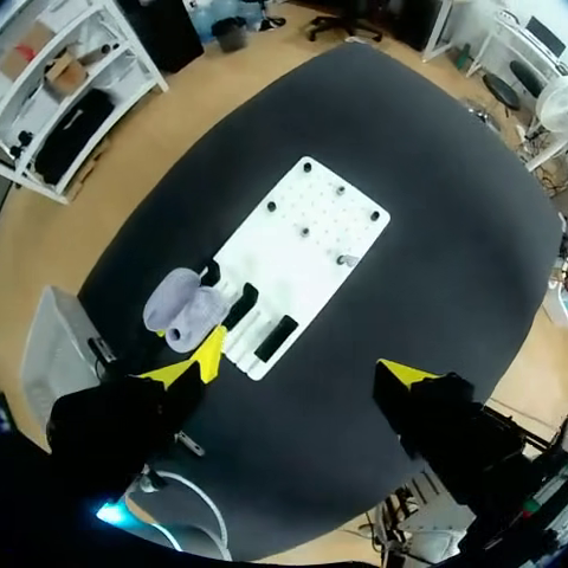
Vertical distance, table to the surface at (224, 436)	0.0 cm
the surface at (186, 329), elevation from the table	18.7 cm
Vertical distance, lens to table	33.5 cm
